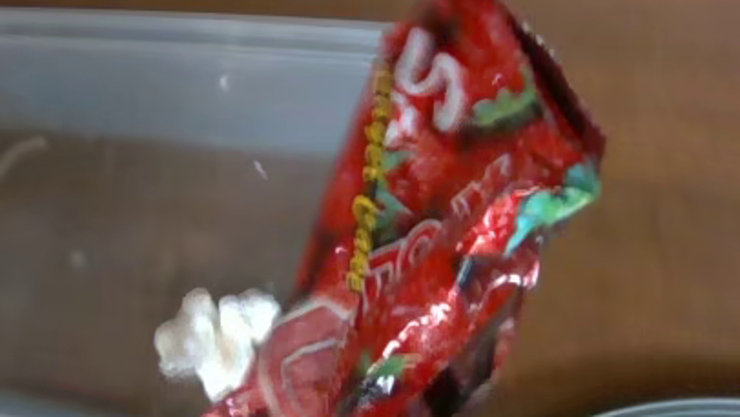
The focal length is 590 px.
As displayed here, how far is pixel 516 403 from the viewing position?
0.287 metres

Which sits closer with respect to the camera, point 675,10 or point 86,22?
point 86,22

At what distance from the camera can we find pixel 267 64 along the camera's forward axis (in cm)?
29.2

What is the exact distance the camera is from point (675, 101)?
1.116 ft

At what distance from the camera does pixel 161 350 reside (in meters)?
0.289

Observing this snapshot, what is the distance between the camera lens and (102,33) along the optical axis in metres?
0.297

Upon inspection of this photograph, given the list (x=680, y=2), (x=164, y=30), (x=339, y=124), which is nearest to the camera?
(x=164, y=30)

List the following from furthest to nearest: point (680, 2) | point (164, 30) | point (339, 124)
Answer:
point (680, 2), point (339, 124), point (164, 30)

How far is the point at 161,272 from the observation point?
1.088 ft

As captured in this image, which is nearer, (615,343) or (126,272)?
(615,343)

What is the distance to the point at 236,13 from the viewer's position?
0.398 metres

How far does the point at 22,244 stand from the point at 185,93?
141 millimetres

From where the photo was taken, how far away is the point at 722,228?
0.310m

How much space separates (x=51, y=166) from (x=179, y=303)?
0.133 m

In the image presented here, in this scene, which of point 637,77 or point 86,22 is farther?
point 637,77

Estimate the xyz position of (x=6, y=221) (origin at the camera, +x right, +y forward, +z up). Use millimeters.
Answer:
(-228, 356, -8)

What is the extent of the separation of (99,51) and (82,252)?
0.385 ft

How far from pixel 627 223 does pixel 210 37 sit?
23.1cm

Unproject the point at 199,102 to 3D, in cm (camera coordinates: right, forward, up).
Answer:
(-9.6, 33.1, 5.9)

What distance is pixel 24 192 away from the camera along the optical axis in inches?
14.26

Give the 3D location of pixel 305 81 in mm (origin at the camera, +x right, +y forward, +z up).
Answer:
(-33, 298, 63)

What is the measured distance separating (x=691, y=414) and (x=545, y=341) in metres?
0.069

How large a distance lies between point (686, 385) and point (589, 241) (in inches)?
3.22
